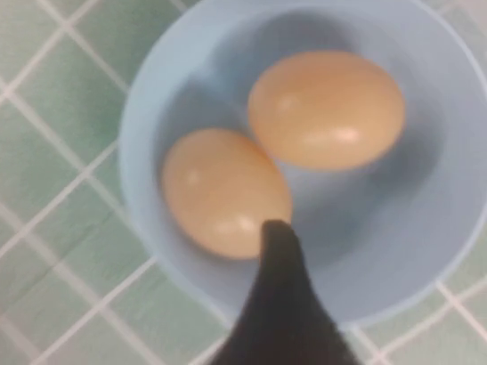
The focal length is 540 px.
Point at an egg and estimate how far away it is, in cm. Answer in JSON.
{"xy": [224, 191], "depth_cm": 19.2}
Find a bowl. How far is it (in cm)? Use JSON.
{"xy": [416, 241], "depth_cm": 20.4}
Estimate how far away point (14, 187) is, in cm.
24.9
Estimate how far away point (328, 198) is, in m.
0.23
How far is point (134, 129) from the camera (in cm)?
19.9
